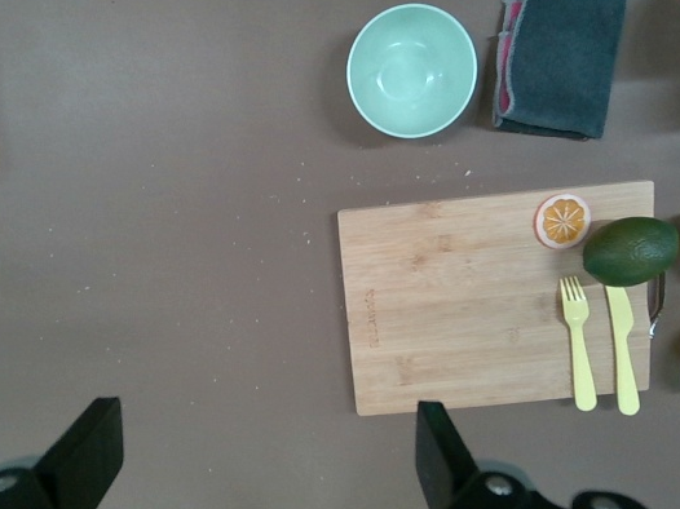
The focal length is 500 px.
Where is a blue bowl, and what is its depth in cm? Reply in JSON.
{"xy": [411, 63], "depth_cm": 49.7}
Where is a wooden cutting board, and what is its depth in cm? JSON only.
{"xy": [451, 290], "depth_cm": 54.0}
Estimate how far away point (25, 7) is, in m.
0.515
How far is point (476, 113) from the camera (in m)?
0.519
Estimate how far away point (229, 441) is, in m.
0.598
